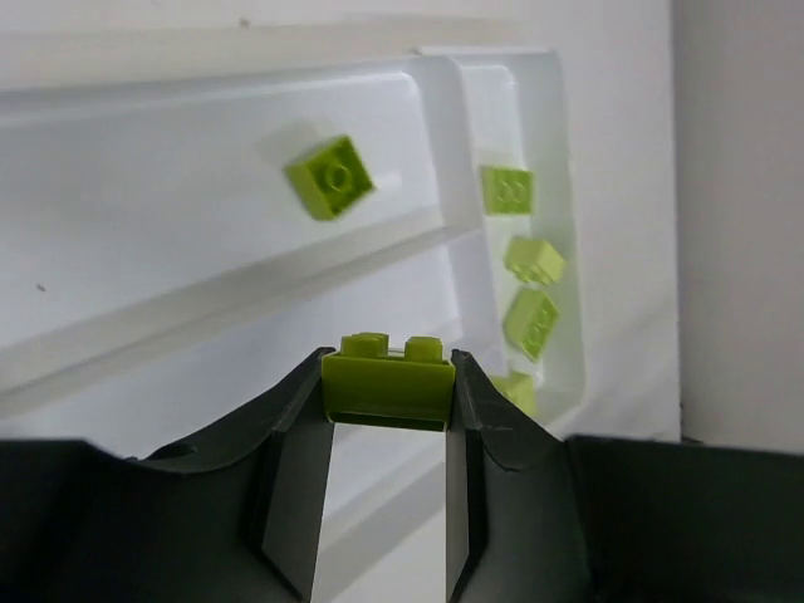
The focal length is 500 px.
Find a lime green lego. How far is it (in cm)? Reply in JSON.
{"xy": [331, 179], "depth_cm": 25.1}
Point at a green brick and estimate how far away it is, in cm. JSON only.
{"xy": [532, 317], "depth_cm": 37.2}
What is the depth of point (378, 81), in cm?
28.1
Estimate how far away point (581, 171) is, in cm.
43.3
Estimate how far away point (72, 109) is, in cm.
19.0
